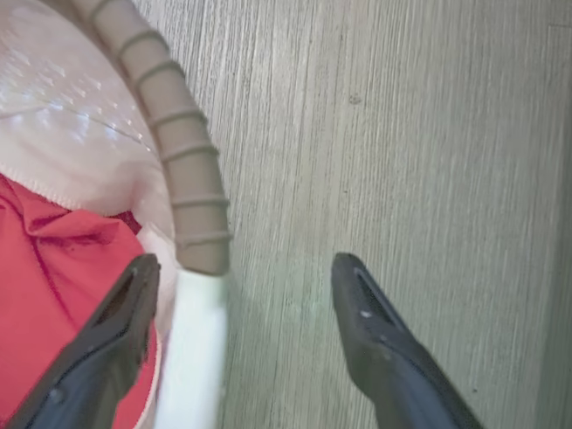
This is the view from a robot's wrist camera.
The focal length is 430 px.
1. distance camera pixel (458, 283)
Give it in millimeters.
roughly 220 mm
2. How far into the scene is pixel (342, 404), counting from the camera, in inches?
roughly 8.7 in
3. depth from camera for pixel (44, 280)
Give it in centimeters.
roughly 15.8 cm
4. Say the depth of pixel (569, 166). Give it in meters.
roughly 0.217 m
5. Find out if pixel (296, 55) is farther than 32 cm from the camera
no
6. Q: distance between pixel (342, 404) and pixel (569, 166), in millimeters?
roughly 159 mm
